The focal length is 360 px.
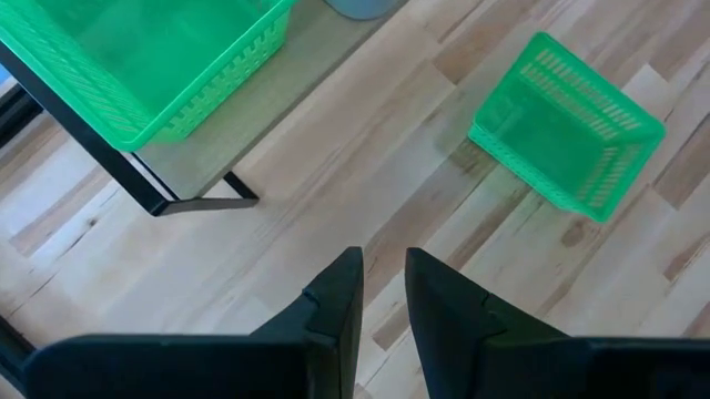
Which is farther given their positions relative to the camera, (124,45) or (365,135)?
(365,135)

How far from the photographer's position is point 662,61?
40.0cm

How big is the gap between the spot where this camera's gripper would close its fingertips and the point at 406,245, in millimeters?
260

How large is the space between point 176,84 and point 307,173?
169mm

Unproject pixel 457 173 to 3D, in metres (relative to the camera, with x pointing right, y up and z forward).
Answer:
(0.104, 0.031, 0.374)

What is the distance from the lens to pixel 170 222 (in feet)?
1.151

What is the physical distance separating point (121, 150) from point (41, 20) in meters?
0.112

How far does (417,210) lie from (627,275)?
237 millimetres

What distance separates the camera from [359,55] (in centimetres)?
37.6

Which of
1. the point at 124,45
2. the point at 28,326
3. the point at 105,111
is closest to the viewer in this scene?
the point at 105,111

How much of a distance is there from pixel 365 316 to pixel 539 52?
1.014 ft

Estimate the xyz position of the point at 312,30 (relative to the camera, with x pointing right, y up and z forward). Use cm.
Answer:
(-2.8, 10.6, 22.1)

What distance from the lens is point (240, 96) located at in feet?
0.706

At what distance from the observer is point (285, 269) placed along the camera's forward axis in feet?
1.167

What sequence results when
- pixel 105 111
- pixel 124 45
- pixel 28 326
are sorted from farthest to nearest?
pixel 28 326, pixel 124 45, pixel 105 111

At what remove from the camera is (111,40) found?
208 mm

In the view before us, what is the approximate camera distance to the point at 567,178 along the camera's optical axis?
1.245 ft

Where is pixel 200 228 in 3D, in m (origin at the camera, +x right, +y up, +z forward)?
(-0.155, -0.026, 0.352)

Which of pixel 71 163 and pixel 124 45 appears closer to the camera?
pixel 124 45

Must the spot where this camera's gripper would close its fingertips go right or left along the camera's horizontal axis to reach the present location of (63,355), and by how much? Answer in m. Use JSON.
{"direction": "left", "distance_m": 0.038}

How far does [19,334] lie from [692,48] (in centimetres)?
76.1

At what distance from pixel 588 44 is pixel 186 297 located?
1.649ft

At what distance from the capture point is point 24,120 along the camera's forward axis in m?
0.343

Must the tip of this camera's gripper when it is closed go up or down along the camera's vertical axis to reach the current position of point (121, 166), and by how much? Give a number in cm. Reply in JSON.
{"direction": "up", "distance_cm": 3.7}

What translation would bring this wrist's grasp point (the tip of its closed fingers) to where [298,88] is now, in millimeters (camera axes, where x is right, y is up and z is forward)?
(-46, 89, 109)

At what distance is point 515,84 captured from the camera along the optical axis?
382 mm

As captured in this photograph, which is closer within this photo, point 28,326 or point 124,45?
point 124,45
